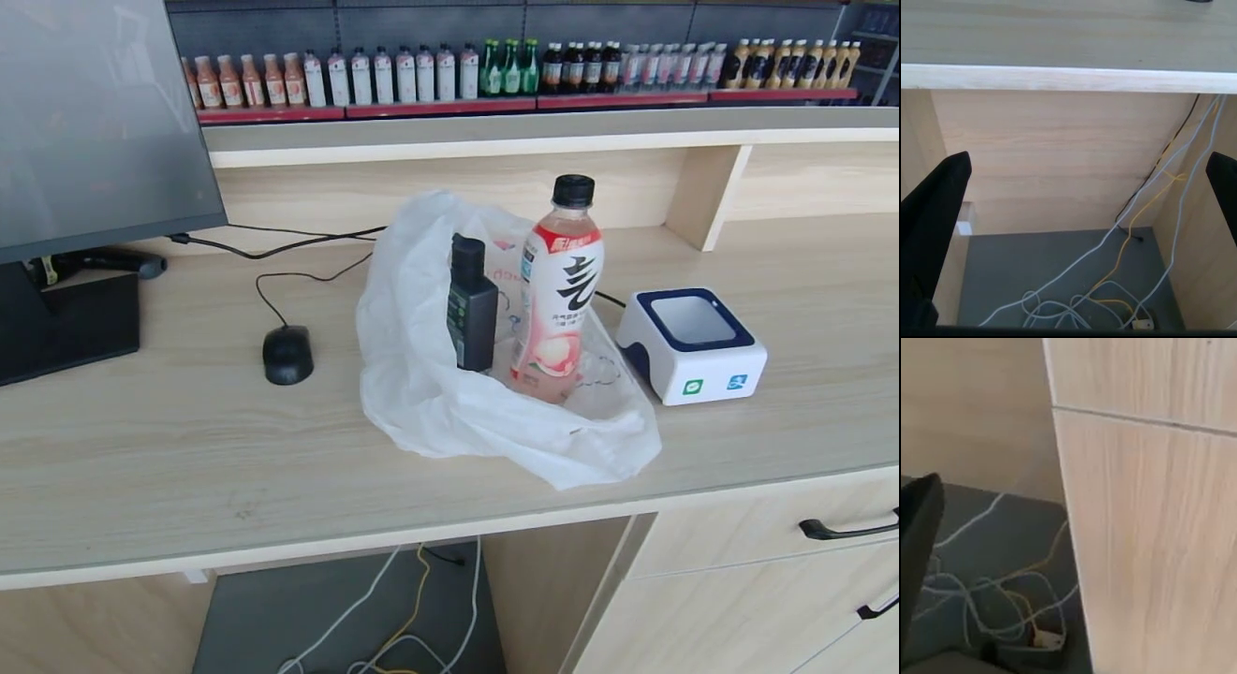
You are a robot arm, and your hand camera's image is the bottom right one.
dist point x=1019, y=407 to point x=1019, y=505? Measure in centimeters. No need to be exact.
35 centimeters
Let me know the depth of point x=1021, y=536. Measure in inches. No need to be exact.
53 inches
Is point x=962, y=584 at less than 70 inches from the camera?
yes
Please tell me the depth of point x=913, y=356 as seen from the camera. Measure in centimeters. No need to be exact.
109 centimeters
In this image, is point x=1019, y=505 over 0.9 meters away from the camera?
yes
